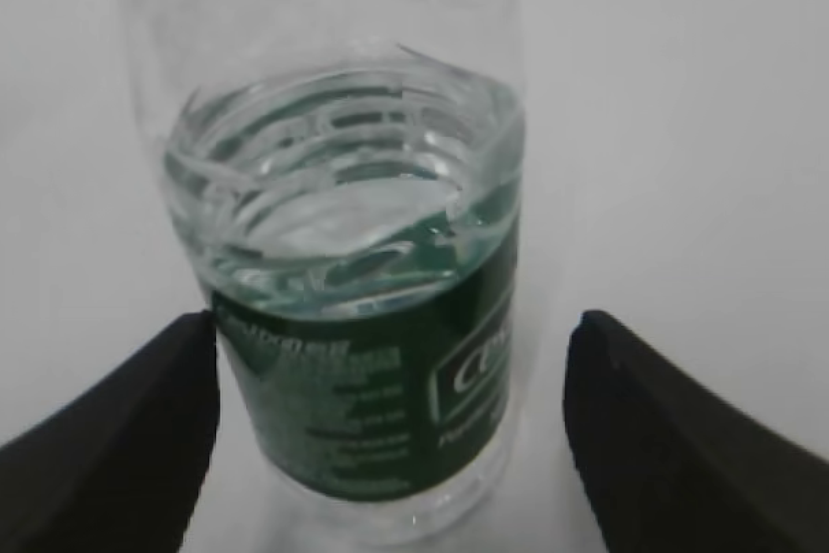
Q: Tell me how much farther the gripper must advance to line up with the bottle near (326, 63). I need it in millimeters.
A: 224 mm
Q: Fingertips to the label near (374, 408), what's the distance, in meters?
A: 0.013 m
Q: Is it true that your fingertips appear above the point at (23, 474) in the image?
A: yes
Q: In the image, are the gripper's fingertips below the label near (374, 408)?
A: no
